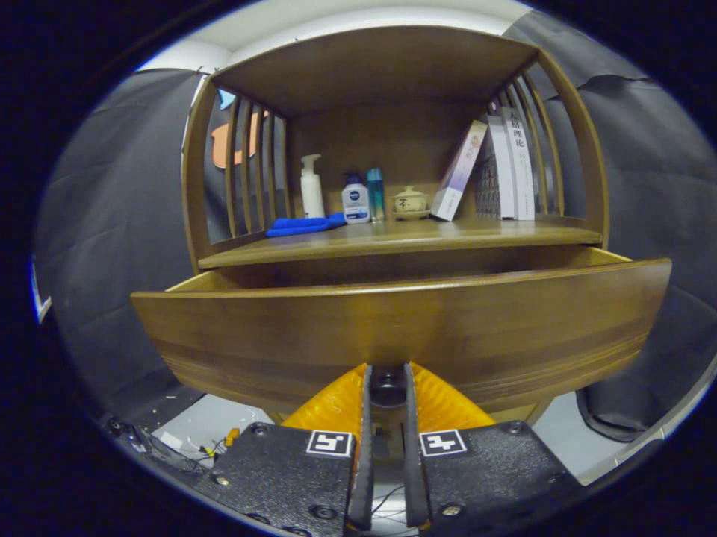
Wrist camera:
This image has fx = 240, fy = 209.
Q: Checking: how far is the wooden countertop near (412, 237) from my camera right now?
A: 24.5 centimeters
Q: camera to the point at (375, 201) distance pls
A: 53.3 centimeters
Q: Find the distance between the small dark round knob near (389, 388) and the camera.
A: 11.4 centimeters
